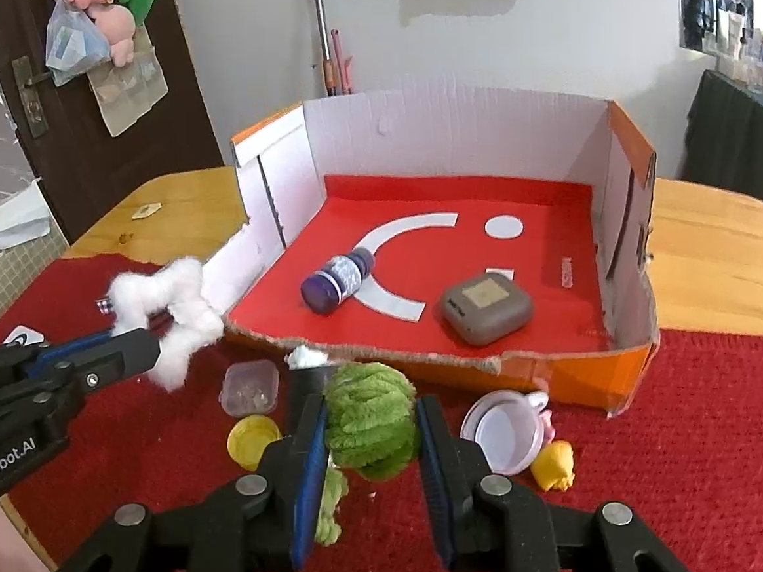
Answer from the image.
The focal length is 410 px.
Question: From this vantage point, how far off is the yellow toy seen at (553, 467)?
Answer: ~158 millimeters

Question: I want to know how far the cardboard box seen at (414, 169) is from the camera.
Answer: ~356 millimeters

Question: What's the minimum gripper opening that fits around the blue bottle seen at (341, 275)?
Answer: ~27 millimeters

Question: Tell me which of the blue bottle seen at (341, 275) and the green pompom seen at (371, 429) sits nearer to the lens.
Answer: The green pompom

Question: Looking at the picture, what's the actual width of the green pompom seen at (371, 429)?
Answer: ~23 millimeters

